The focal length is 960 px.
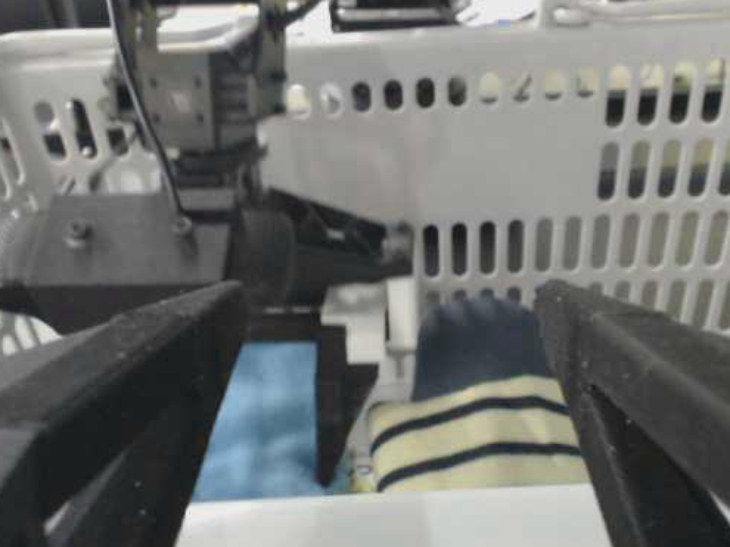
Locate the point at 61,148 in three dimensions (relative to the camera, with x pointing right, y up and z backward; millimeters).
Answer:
(-150, 62, -474)

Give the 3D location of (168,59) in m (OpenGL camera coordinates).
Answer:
(-0.064, 0.070, -0.315)

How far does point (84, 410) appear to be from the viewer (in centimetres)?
10.0

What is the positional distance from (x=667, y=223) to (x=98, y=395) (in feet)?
1.341

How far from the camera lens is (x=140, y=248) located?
300 millimetres

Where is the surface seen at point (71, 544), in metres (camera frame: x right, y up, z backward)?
(-0.036, -0.033, -0.118)

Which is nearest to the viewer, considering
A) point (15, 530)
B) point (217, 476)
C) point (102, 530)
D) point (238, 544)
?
point (15, 530)

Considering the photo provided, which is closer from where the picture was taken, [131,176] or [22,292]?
[22,292]

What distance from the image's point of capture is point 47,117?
0.462 meters

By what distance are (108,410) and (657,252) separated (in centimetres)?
41.0

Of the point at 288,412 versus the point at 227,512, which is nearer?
the point at 227,512

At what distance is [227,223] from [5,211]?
175 mm

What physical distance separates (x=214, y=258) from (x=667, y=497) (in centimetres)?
19.6

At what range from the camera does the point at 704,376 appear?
0.101m

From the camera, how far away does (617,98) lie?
43.8 cm

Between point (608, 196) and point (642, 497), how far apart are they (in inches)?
13.71

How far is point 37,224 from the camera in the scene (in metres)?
0.314

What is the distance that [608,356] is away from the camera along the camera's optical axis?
0.416 feet

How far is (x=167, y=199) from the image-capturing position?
0.315m

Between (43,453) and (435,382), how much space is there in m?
0.323

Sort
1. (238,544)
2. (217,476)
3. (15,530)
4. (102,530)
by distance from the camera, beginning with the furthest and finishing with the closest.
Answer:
(217,476) > (238,544) > (102,530) > (15,530)

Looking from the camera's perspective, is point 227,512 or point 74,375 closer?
point 74,375

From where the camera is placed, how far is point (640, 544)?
120 millimetres
